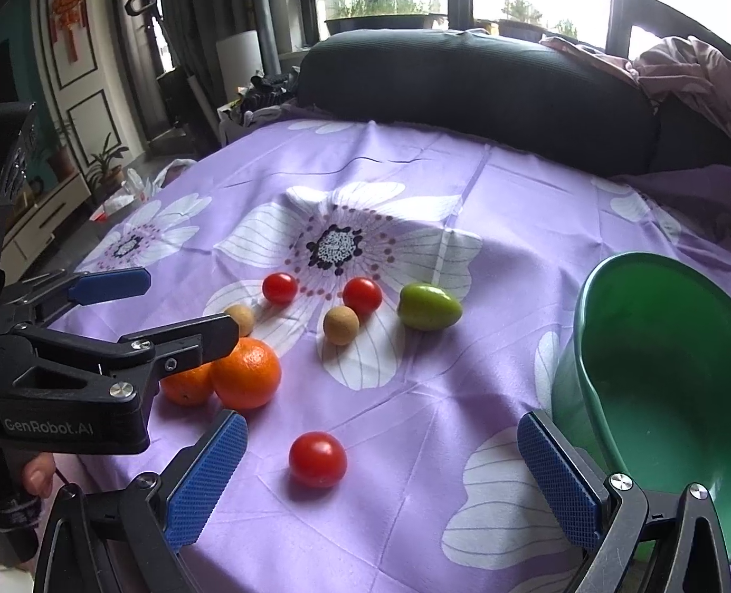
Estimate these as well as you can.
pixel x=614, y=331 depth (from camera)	190 mm
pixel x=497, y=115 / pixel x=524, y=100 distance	58 mm
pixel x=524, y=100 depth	434 mm
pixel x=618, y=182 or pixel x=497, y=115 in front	Pixel x=618, y=182
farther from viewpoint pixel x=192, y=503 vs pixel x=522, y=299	Pixel x=522, y=299
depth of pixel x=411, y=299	217 mm
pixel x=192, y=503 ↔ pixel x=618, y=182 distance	614 mm
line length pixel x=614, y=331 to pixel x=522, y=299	82 mm
